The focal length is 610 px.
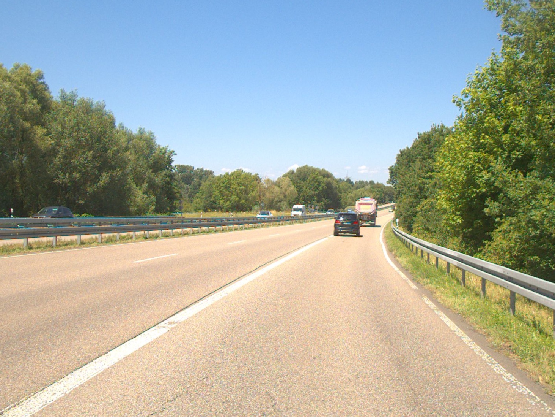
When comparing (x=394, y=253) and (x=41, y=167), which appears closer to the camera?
(x=394, y=253)

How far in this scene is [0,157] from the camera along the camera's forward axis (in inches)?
1934

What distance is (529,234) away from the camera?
1294cm

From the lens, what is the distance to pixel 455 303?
34.0 feet

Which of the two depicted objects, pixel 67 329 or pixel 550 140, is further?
pixel 550 140

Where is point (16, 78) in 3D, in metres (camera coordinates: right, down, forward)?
(-24.71, -11.75, 58.26)

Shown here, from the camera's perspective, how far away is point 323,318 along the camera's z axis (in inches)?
347

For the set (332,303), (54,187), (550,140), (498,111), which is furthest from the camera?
(54,187)

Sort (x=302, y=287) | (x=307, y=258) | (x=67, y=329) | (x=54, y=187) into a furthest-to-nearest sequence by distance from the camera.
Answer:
(x=54, y=187) > (x=307, y=258) > (x=302, y=287) > (x=67, y=329)

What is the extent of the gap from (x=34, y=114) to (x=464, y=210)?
50.1 metres

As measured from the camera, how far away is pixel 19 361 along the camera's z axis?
5.80 m

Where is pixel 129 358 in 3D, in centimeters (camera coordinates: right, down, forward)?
(-149, 144, 621)

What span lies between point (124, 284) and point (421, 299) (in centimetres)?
570

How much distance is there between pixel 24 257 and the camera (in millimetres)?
17346

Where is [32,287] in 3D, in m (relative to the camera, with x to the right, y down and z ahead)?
(-4.43, 1.36, 11.09)

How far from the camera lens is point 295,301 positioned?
10346mm

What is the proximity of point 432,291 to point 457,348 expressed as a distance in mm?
5363

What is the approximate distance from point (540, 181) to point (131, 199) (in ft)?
216

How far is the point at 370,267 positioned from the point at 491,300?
757cm

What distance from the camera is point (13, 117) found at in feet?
160

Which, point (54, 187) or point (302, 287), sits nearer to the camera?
point (302, 287)

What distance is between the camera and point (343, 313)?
30.6 ft

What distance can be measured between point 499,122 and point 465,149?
135cm
